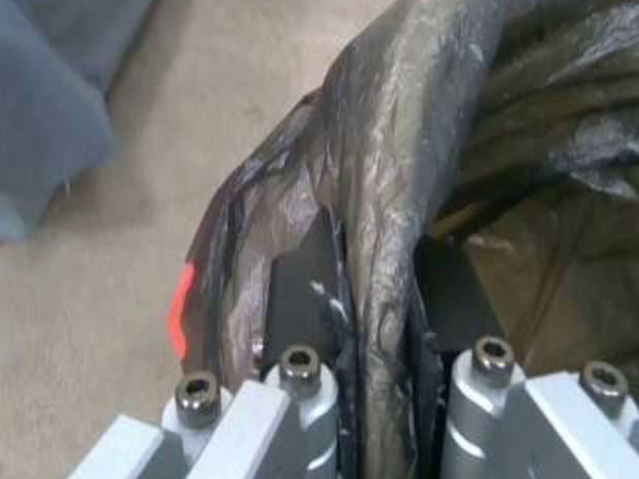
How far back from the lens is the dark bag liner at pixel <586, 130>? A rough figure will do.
19 cm
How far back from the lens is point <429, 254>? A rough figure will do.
12 cm
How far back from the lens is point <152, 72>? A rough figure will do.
80 cm
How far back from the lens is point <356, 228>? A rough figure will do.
12 cm
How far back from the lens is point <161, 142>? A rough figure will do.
72 cm
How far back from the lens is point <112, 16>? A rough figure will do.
59 cm
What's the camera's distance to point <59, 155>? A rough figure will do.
49 cm
